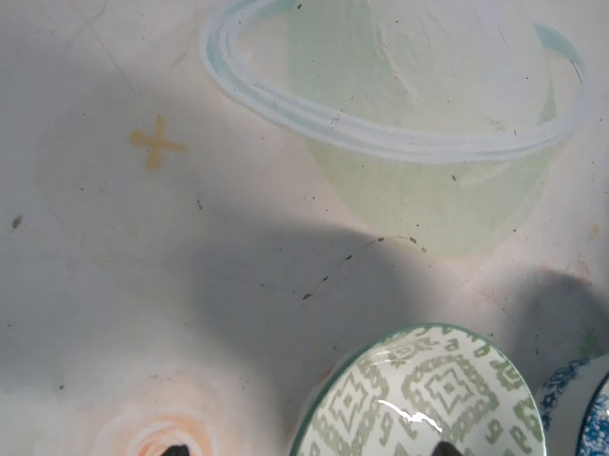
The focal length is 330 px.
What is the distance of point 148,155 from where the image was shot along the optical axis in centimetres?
15.9

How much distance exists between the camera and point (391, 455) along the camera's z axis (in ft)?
0.476

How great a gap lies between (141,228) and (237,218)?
0.043m

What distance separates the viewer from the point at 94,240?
147 millimetres

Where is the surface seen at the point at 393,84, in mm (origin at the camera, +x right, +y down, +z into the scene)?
(53, -79, 206)

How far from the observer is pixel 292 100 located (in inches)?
7.28

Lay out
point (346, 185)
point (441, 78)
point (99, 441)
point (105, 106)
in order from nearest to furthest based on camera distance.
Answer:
point (99, 441) < point (105, 106) < point (346, 185) < point (441, 78)

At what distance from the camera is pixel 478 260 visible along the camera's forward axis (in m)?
0.207

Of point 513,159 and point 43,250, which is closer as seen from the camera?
point 43,250

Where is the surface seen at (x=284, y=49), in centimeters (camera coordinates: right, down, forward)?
(-1.1, -8.8, 18.8)

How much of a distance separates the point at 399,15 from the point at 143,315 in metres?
0.215

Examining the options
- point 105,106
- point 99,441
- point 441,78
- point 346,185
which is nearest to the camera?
point 99,441

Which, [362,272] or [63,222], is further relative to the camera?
[362,272]

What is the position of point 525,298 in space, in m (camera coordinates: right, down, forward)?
(0.145, 0.044, 0.214)

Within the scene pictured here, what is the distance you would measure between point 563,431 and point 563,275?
114 mm

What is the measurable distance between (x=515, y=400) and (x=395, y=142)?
137mm

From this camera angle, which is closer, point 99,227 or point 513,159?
point 99,227

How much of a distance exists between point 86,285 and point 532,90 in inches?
11.63

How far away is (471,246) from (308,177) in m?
0.111

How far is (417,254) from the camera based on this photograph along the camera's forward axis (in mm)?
194

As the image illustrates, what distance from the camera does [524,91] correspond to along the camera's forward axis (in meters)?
0.239

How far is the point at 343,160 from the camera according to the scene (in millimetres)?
189

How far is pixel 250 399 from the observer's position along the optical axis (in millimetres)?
156
